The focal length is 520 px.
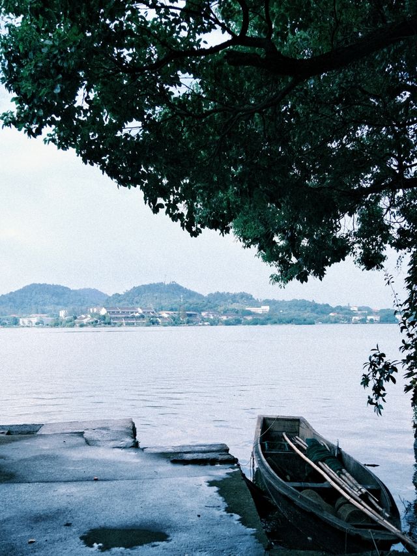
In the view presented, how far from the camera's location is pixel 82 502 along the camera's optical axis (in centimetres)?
522

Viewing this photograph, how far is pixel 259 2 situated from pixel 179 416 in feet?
55.6

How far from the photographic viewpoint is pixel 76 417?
21.2 metres

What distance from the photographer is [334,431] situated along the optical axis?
1792 cm

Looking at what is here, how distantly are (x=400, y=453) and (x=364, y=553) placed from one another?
37.3 feet

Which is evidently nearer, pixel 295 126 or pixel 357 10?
pixel 357 10

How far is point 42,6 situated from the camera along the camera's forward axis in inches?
196

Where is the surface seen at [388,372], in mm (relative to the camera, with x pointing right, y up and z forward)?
(2701, -1422, 7773)

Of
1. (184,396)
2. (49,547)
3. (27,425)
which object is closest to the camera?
(49,547)

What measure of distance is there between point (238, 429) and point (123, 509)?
13593 millimetres

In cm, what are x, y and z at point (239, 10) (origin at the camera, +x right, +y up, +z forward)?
(42, 362, 700)

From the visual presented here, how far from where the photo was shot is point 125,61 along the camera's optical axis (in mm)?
6234

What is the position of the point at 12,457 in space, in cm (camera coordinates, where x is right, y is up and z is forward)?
(-268, -245, 705)

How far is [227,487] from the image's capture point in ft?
19.0

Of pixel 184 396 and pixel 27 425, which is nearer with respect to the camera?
pixel 27 425

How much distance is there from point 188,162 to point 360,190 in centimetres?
324

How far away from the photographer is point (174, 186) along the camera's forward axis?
734 cm

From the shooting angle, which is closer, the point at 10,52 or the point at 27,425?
the point at 10,52

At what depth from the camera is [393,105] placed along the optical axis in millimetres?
8297

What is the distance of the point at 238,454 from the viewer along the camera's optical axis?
14.3 meters

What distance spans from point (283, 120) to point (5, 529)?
6.37 meters

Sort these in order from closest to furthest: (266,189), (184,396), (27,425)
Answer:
(266,189), (27,425), (184,396)

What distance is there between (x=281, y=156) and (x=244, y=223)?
506 centimetres
